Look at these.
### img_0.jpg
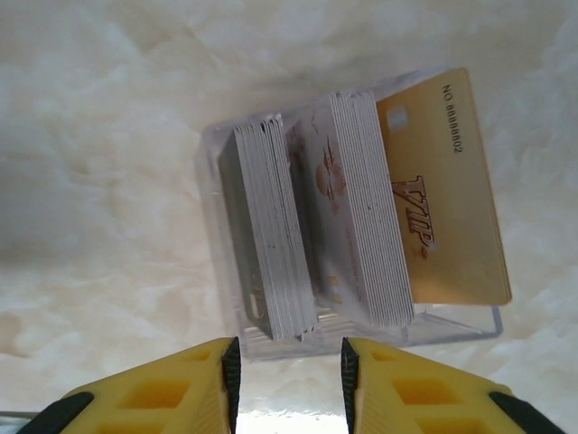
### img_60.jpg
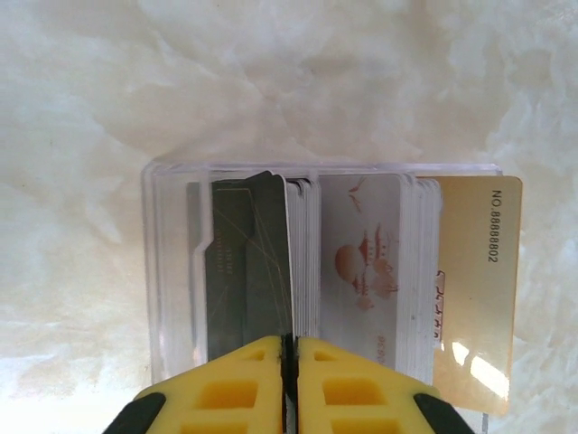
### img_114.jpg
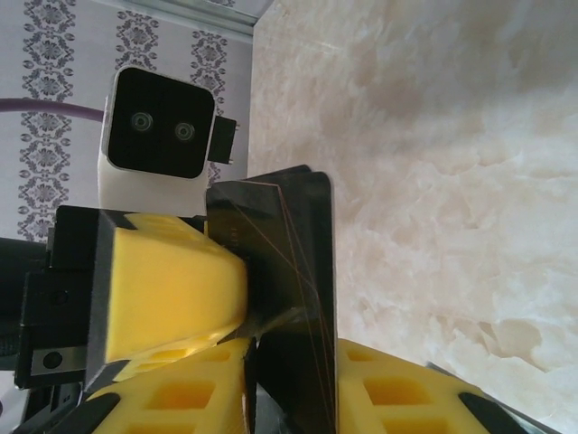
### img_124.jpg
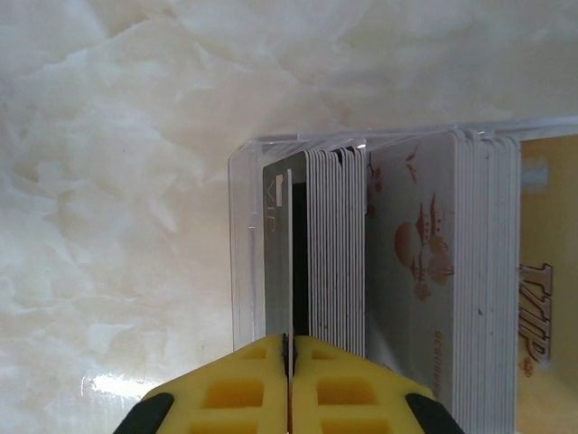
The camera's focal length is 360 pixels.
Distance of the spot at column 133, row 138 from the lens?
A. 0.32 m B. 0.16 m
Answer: B
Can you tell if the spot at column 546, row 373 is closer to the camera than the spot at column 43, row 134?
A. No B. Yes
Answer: B
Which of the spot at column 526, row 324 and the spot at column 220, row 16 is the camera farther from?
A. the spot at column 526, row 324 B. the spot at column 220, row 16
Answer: B
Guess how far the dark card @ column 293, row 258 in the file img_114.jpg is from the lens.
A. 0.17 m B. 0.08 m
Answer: B
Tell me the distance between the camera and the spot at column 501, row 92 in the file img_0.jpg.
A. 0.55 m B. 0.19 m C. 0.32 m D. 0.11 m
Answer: B
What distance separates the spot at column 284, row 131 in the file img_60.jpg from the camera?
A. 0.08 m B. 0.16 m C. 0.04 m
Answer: B
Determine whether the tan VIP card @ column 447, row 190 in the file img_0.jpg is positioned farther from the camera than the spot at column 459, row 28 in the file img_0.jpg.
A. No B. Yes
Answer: A
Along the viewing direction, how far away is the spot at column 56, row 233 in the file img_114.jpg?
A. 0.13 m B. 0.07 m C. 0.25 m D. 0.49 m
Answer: A
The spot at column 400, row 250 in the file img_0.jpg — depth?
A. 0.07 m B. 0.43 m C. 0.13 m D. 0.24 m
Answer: C
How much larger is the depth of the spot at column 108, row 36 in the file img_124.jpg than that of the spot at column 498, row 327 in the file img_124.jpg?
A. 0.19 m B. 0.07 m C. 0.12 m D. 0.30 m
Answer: B
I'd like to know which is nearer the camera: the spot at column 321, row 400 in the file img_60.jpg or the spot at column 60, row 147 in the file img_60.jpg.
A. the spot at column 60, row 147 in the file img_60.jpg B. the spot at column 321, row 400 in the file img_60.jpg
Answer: B
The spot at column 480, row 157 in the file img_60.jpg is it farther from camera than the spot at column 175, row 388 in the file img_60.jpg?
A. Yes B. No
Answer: A
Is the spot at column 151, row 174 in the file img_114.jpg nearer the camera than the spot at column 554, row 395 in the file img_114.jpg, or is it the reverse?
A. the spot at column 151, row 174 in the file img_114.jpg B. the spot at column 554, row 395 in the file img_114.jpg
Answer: A
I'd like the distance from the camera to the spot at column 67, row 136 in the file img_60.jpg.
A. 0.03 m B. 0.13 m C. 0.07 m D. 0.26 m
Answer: B
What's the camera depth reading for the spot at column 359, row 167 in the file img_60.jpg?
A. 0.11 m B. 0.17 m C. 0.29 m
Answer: B
